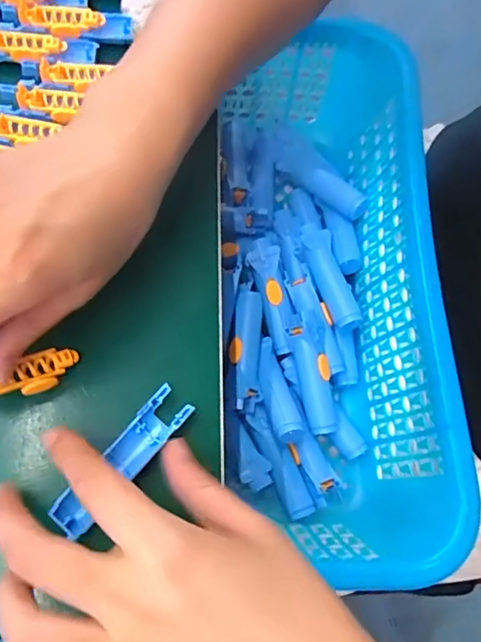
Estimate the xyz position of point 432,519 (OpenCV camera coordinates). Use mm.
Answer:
(99, 106, 277)

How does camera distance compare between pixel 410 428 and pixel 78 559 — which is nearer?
pixel 78 559

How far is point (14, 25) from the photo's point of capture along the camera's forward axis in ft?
0.973

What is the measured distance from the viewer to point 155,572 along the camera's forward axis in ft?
0.515

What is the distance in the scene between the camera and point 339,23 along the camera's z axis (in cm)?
38.4

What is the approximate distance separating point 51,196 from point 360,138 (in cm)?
29.1

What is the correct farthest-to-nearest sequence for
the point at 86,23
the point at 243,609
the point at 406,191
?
the point at 406,191 > the point at 86,23 > the point at 243,609

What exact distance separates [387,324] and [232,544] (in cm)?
20.3

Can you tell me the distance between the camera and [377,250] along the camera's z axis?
0.357 metres

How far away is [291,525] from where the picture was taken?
313 mm

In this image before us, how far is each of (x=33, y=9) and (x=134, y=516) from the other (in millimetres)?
293

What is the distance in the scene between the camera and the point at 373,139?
1.302 feet

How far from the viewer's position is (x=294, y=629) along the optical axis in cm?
16.0

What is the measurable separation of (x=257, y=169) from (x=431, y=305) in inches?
6.71

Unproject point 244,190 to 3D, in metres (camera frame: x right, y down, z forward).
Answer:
(0.000, -0.095, 0.389)

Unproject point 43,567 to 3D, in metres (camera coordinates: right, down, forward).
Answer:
(-0.068, 0.085, 0.160)

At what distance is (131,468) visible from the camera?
0.715 feet

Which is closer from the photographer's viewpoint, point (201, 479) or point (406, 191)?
point (201, 479)

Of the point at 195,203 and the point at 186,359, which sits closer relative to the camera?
the point at 186,359

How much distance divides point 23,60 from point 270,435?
10.50 inches

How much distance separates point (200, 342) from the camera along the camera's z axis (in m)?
0.261

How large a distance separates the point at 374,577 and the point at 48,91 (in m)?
0.307

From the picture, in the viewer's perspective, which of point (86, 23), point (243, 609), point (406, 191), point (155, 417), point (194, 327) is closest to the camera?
point (243, 609)
